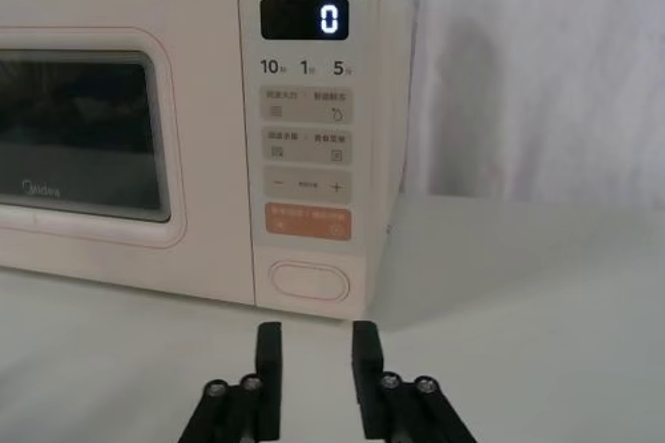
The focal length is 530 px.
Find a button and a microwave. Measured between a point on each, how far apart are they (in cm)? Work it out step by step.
Button: pixel (299, 280), depth ≈ 36.7 cm
Microwave: pixel (181, 128), depth ≈ 35.3 cm
Difference in the image plane ≈ 13.2 cm
Depth difference = 36.7 - 35.3 = 1.4 cm
Total distance = √(difference in the image plane² + depth difference²) = √(13.2² + 1.4²) = 13.3 cm
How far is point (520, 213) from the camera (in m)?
0.553
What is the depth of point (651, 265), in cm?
45.3
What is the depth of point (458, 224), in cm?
53.2
